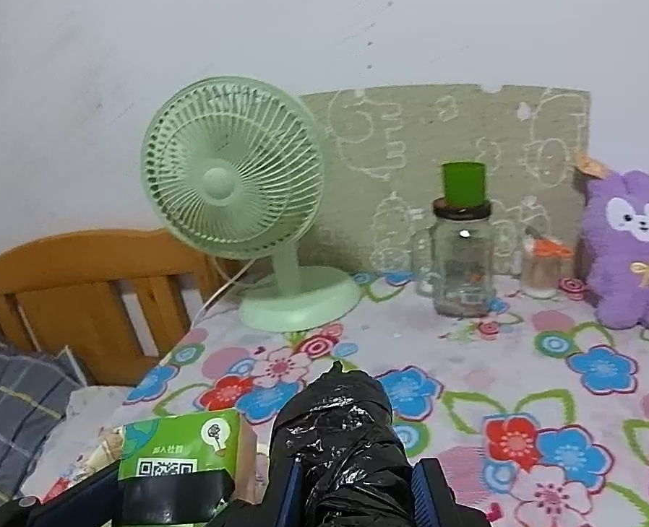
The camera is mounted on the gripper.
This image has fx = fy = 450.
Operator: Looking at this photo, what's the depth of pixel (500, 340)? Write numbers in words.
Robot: Four hundred seventy-six millimetres.
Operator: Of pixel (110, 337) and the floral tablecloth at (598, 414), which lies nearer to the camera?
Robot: The floral tablecloth at (598, 414).
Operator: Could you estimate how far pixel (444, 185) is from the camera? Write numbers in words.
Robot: Five hundred two millimetres.
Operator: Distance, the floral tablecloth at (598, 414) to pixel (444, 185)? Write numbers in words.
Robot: Three hundred one millimetres.
